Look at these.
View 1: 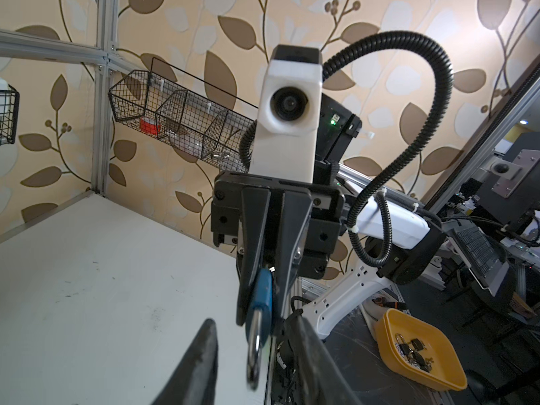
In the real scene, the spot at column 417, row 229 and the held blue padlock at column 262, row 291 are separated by 37.3 centimetres, point to point.
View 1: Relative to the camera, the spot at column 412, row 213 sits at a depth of 38.9 centimetres.
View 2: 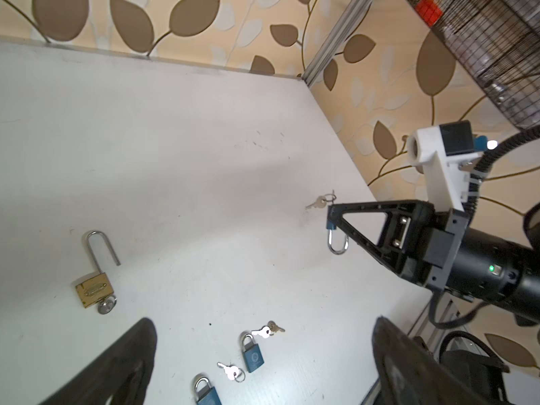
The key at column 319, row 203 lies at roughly 52.9 centimetres from the camera.
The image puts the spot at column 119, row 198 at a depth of 32.3 centimetres.
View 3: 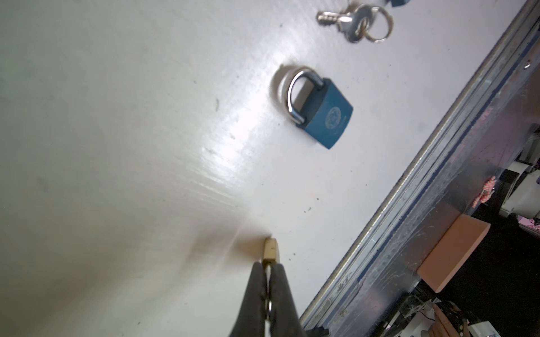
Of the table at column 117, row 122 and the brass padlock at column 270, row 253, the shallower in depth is the table.
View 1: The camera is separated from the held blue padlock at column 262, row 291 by 10.4 centimetres.
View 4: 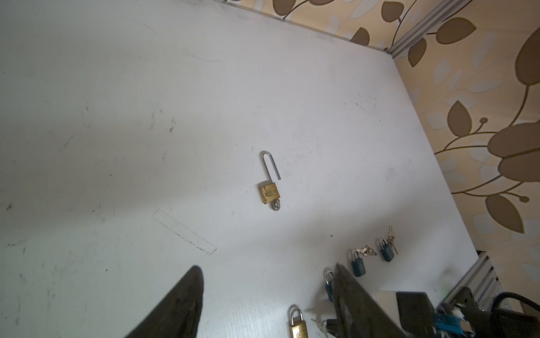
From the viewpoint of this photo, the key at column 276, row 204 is 31.2 centimetres away.
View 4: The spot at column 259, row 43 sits 41.6 centimetres from the camera.
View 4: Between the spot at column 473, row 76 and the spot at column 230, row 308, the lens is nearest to the spot at column 230, row 308.
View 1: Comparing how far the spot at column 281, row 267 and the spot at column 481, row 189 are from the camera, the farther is the spot at column 481, row 189.
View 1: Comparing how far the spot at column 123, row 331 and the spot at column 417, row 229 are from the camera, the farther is the spot at column 123, row 331.
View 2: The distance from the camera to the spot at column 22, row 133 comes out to 29.8 centimetres.
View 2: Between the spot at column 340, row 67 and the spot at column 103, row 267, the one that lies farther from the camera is the spot at column 340, row 67.
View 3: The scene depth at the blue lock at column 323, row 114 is 8.8 centimetres.
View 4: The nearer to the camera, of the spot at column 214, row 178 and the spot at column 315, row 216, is the spot at column 214, row 178.
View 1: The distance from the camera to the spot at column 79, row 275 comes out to 52.4 centimetres.
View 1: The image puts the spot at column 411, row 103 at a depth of 60.4 centimetres.
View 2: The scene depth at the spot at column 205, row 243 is 35.5 centimetres.
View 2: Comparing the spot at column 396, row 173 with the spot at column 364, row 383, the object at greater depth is the spot at column 396, row 173.
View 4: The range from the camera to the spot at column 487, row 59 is 56.5 centimetres.
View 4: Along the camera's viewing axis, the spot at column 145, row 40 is 30.1 centimetres out.
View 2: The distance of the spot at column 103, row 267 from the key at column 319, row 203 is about 41.6 centimetres.
